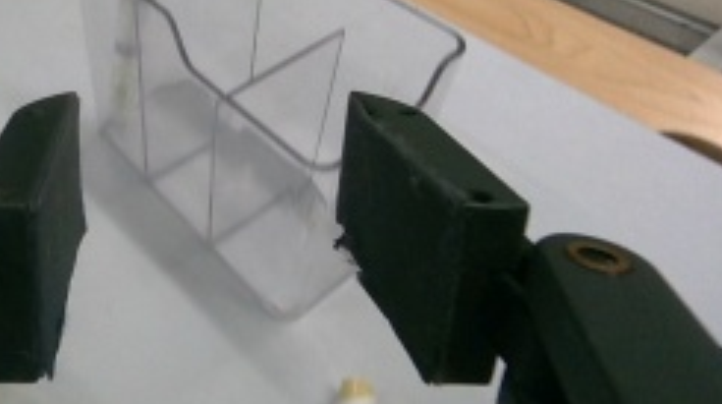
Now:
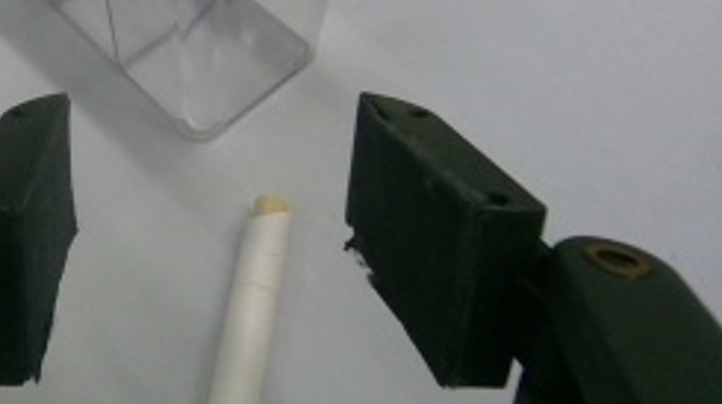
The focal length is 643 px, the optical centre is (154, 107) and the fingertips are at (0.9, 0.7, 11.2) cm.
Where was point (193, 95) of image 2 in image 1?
[277, 276]
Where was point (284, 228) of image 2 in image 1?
out of view
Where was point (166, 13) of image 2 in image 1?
[251, 197]
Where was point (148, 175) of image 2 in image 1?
[236, 348]
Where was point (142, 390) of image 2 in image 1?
out of view
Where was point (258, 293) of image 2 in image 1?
out of view
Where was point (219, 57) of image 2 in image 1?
[303, 242]
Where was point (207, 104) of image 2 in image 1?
[291, 286]
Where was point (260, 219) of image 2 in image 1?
[348, 402]
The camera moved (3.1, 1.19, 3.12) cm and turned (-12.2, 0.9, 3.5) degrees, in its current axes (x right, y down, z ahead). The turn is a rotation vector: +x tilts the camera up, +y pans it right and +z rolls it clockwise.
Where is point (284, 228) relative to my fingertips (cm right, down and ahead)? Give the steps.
Same point in image 1: out of view, so can't triangulate
Estimated depth ≈ 18.5 cm
Right of the camera = (x - centre x) * depth / focal length = (284 - 154) * 18.5 / 643 = 3.7 cm
Down from the camera = (y - centre y) * depth / focal length = (228 - 107) * 18.5 / 643 = 3.5 cm
Offset = (right, down, depth) - fingertips = (3.7, 3.5, 18.5) - (0.9, 0.7, 11.2) = (2.8, 2.8, 7.3) cm
Between the fingers? no
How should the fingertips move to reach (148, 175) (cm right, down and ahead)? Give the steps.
Same point in image 1: (236, 348)
Lens distortion: small
Corrected for the turn = (236, 348) rotated by (12.2, -0.9, -3.5) degrees = (231, 196)
Shift in x = 231 - 148 = 83 px
Pixels from centre = 231 - 154 = 77 px
Depth = (focal length * move right - pixels from centre * move ahead) / shift = (643 * 3.1 - 77 * 3.12) / 83 = (1993.3 - 240.24) / 83 = 1753.06 / 83 = 21.1 cm
Right of the camera = (x - centre x) * depth / focal length = (148 - 154) * 21.1 / 643 = -0.2 cm
Down from the camera = (y - centre y) * depth / focal length = (175 - 107) * 21.1 / 643 = 2.2 cm
Offset = (right, down, depth) - fingertips = (-0.2, 2.2, 21.1) - (0.9, 0.7, 11.2) = (-1.1, 1.5, 9.9) cm
Between the fingers? no
